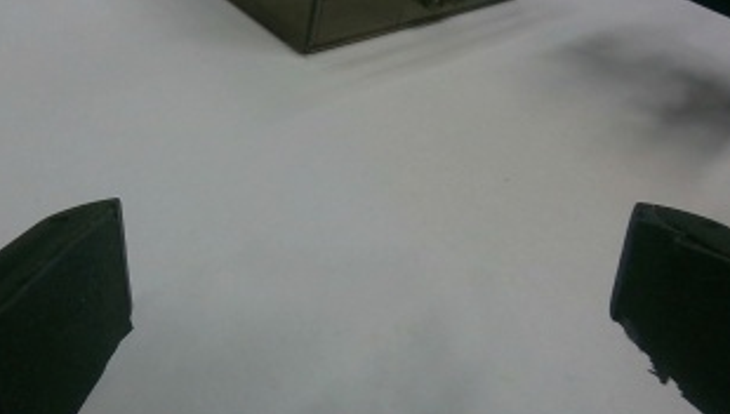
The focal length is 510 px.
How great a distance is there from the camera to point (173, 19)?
0.907 ft

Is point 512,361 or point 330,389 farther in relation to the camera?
point 512,361

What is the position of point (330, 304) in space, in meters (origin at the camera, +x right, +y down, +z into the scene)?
(-0.012, 0.033, 0.172)

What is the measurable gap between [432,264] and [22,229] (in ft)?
0.475

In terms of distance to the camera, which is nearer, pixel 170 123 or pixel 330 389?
pixel 330 389

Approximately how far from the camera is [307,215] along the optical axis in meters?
0.198

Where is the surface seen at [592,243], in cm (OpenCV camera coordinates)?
(9.8, 1.6, 23.0)

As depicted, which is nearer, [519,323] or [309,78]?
[519,323]

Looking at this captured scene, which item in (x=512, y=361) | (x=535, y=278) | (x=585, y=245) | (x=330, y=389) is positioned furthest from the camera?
(x=585, y=245)

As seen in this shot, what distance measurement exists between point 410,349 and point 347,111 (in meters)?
0.129

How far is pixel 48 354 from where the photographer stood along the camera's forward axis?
0.065 m

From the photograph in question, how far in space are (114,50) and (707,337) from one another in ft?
0.853

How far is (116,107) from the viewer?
0.214m

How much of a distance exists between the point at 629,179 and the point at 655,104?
4.06 inches

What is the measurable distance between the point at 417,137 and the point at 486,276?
0.084 meters

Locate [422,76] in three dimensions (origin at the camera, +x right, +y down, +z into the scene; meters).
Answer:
(0.033, -0.076, 0.298)

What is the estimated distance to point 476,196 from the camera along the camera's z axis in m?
0.232

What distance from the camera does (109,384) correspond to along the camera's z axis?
0.134 metres

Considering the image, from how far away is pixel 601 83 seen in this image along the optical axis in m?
0.350

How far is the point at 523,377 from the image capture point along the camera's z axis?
172 millimetres

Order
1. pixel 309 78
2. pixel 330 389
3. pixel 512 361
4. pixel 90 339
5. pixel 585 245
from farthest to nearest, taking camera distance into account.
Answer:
pixel 309 78, pixel 585 245, pixel 512 361, pixel 330 389, pixel 90 339

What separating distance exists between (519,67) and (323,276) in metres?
0.227

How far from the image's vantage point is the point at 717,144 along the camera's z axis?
0.325m
